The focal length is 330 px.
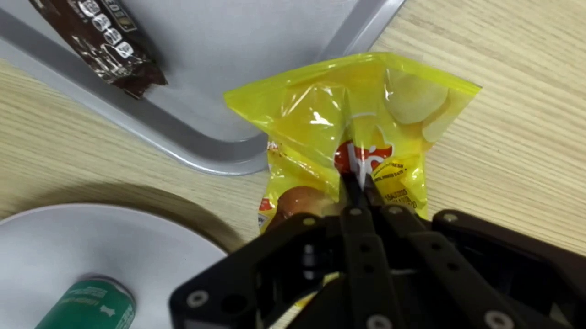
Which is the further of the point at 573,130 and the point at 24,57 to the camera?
the point at 573,130

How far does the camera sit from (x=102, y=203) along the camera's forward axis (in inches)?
10.02

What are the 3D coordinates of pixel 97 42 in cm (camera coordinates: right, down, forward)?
(-10.8, -6.5, 18.3)

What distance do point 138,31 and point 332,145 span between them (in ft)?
0.44

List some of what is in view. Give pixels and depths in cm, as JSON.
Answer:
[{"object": "yellow chip bag", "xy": [316, 123], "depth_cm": 15.4}]

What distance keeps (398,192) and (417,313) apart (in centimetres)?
8.9

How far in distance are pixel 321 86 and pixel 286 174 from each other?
0.05 metres

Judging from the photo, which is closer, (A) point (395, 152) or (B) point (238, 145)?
(A) point (395, 152)

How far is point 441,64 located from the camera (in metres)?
0.22

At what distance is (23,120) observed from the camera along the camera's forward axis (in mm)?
229

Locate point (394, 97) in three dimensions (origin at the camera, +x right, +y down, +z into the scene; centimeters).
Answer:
(4.5, -2.9, 15.1)

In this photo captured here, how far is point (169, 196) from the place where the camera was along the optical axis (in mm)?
254

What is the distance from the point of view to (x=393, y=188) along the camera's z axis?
0.16 meters

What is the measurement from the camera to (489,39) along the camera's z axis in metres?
0.22

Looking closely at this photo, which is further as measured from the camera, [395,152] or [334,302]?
[395,152]

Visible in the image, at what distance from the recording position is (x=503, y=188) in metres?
0.26

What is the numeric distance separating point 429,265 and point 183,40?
7.53 inches

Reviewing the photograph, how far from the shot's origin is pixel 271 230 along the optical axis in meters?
0.11
